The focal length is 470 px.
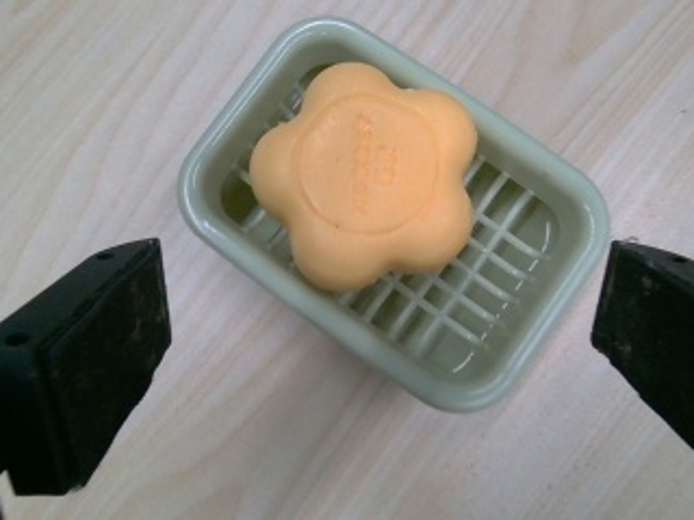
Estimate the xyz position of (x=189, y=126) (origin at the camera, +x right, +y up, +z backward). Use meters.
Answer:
(-0.061, 0.052, -0.182)

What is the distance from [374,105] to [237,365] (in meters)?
0.105

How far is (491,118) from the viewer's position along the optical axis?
5.69 inches

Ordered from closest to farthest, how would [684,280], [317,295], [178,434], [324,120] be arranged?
[684,280] → [324,120] → [317,295] → [178,434]

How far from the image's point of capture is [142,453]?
17.1 centimetres

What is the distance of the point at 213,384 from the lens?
0.565ft

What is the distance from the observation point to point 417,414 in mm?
168

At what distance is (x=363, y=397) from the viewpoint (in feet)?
0.555

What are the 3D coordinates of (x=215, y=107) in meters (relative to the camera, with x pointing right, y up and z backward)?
(-0.051, 0.059, -0.182)

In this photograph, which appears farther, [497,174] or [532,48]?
[532,48]

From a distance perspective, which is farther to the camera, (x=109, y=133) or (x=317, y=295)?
(x=109, y=133)

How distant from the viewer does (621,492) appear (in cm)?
16.2

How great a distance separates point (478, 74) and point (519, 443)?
0.137 metres

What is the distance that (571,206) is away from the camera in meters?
0.143

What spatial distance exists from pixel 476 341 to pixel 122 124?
0.155m

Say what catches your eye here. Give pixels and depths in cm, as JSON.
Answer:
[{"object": "soap", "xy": [363, 176], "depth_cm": 11.9}, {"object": "dish", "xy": [528, 183], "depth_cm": 14.9}]

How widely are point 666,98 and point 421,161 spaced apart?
0.396ft

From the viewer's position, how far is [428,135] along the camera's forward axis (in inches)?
4.70
